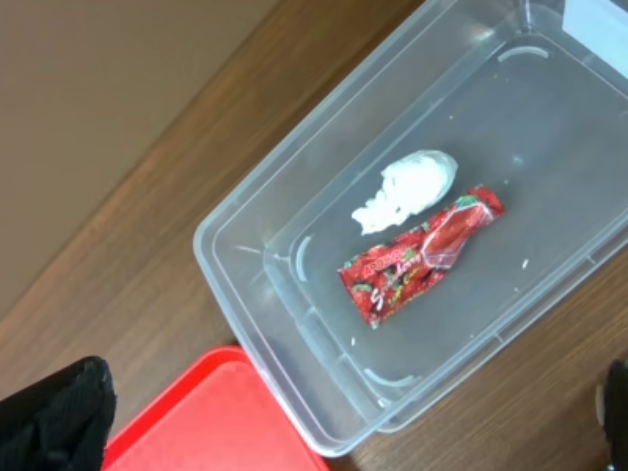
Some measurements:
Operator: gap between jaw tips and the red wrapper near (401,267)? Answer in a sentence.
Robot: Measured at the fingertips, my distance to the red wrapper near (401,267) is 12 in.
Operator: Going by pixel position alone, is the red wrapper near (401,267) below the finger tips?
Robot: No.
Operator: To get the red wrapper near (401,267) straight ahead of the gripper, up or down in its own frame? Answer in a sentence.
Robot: In the gripper frame, pointing straight at the red wrapper near (401,267) requires the gripper to move down.
